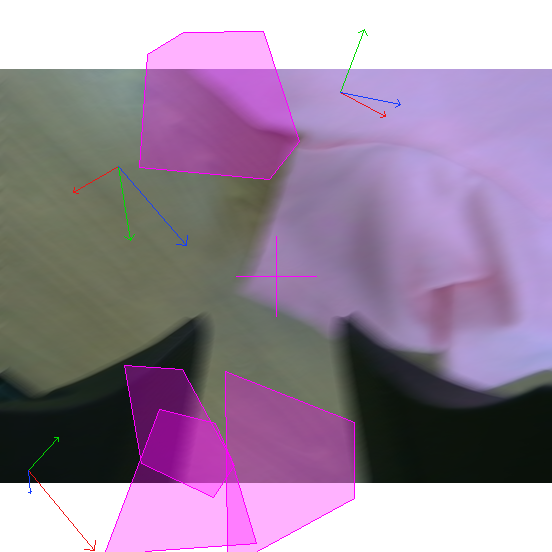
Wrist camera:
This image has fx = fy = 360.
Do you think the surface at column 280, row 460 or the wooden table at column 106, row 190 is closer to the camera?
wooden table at column 106, row 190
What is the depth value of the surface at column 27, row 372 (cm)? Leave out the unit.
22.6
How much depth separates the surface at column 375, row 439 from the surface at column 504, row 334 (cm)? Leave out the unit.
7.2
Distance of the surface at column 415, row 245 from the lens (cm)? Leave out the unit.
16.4
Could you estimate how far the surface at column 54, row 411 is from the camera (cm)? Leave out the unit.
5.5
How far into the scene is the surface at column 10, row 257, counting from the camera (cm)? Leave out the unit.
18.8
